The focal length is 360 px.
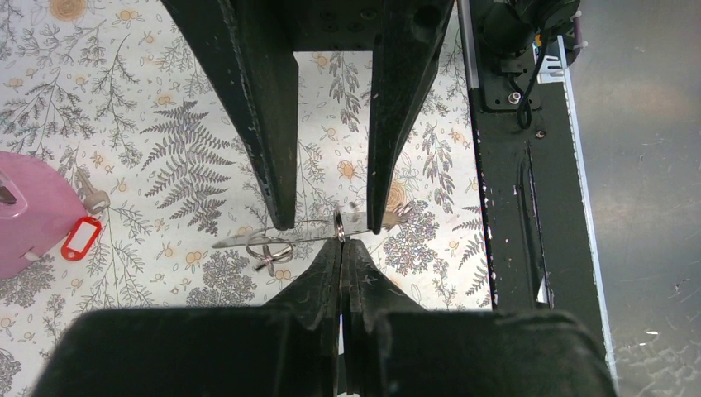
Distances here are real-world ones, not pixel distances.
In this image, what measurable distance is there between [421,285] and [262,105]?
0.321 metres

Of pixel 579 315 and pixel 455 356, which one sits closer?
pixel 455 356

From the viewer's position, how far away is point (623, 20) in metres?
0.462

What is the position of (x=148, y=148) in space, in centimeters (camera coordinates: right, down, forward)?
(-22.6, -6.0, 39.2)

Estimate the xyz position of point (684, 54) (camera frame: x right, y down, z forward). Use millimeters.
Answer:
(434, -193, 461)

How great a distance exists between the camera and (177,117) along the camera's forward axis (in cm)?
40.0

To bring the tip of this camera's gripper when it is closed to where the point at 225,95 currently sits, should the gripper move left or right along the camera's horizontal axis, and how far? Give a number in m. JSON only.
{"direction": "left", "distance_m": 0.036}

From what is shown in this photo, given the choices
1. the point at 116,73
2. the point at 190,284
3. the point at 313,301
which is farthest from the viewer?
the point at 116,73

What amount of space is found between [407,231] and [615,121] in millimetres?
299

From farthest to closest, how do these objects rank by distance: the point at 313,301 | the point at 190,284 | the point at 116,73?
1. the point at 116,73
2. the point at 190,284
3. the point at 313,301

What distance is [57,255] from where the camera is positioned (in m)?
0.367

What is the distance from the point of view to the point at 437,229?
1.317 feet

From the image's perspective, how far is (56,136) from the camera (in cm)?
38.7

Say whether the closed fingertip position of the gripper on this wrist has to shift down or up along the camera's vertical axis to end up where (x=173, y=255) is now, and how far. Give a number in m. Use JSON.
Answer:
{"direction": "down", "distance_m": 0.038}

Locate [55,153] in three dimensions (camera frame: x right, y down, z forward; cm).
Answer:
(-32.4, -5.3, 38.4)

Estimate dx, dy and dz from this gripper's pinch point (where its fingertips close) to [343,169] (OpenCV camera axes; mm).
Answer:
(-8, -56, 255)

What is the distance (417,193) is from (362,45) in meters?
0.273

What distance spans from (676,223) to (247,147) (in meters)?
0.523

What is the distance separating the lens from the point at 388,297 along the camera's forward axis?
0.084 metres

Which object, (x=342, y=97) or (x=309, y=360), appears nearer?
(x=309, y=360)

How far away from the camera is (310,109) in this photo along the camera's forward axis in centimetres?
41.3

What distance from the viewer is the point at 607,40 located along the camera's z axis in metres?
0.455

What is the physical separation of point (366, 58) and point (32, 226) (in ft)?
1.263

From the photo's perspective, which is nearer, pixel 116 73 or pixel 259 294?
pixel 259 294

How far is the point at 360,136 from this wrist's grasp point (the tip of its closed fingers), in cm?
28.0

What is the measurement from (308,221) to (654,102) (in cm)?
45.9

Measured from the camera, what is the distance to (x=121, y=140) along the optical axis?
39.1 centimetres
